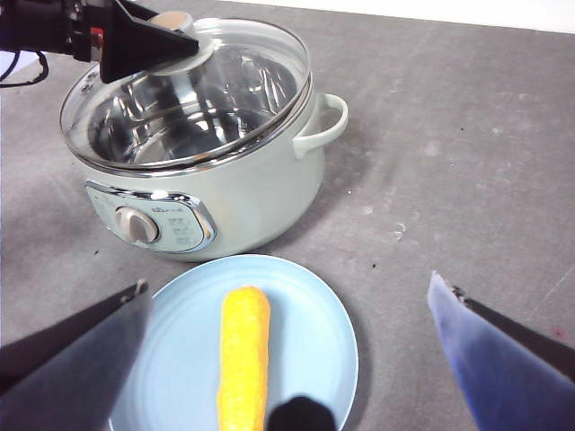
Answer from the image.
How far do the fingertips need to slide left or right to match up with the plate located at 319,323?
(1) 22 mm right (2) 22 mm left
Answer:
(1)
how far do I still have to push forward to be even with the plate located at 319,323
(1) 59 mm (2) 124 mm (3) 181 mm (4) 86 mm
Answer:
(3)
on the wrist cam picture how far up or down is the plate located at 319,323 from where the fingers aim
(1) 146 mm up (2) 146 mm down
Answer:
(2)
